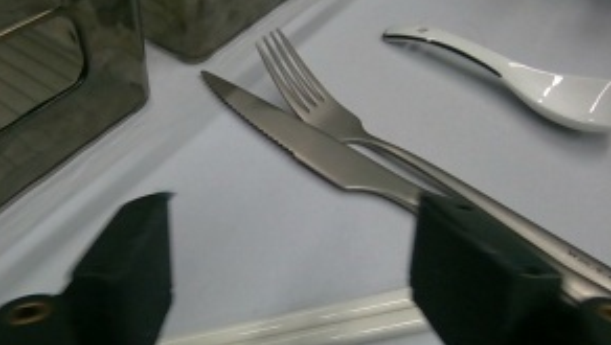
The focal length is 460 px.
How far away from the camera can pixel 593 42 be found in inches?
11.89

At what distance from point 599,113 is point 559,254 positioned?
8.8 cm

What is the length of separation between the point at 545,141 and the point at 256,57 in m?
0.150

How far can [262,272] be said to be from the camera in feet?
0.538

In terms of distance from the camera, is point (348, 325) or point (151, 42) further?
point (151, 42)

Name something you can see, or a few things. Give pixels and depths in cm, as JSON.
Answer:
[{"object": "chopsticks", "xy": [281, 329], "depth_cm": 15.1}]

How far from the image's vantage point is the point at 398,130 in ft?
0.737

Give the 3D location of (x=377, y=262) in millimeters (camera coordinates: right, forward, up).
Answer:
(27, 175, -34)

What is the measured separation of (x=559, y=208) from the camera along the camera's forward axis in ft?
0.681

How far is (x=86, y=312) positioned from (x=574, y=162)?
229 mm

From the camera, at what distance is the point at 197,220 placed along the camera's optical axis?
0.174 metres

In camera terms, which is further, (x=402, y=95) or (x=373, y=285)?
(x=402, y=95)

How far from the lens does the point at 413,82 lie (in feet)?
0.825

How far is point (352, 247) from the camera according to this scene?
0.177m

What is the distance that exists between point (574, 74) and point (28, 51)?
0.294 metres

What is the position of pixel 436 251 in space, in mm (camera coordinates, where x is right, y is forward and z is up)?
(24, 86, -15)

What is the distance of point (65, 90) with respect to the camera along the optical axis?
0.537 ft

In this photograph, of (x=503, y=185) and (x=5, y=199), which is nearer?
(x=5, y=199)
